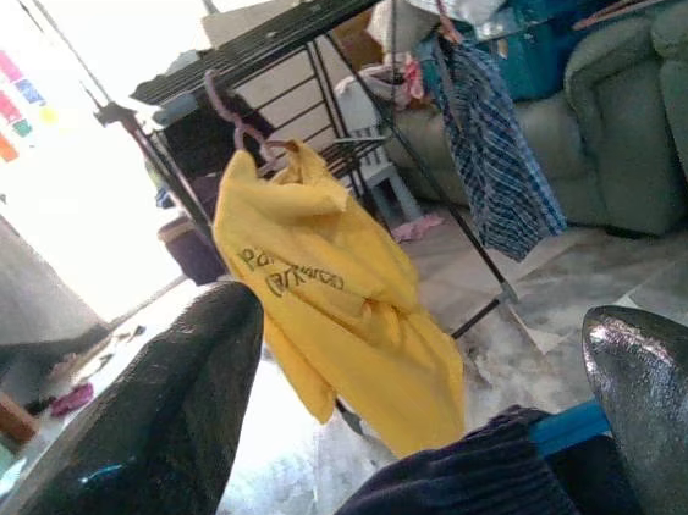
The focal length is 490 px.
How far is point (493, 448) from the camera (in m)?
0.19
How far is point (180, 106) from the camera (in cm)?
57.9
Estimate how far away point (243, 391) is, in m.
0.09
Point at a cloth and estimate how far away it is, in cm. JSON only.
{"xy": [515, 205], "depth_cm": 84.8}
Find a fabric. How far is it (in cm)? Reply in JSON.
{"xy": [477, 507], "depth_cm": 17.3}
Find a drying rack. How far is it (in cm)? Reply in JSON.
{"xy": [289, 34], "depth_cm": 65.3}
